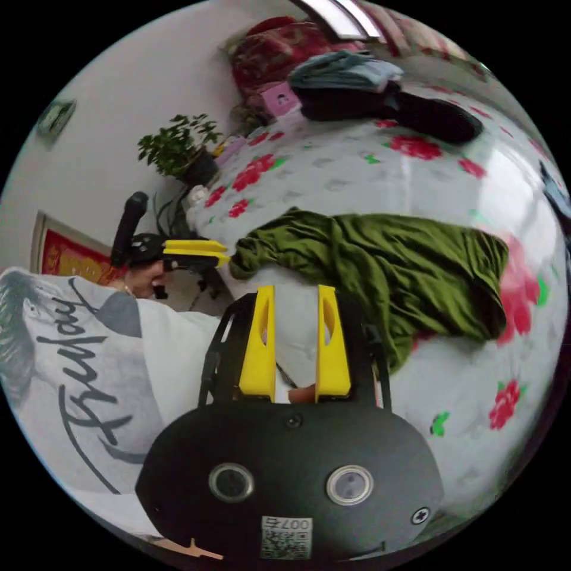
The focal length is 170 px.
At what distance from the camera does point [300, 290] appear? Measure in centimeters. roughly 36.5 centimeters
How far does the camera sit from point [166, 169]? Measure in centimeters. roughly 67.1 centimeters
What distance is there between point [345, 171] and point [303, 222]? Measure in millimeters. roughly 235 millimeters
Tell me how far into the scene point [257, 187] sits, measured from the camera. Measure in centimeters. roughly 60.9 centimeters
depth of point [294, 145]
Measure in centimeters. roughly 61.0 centimeters
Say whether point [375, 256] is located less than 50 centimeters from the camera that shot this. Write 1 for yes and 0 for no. 1
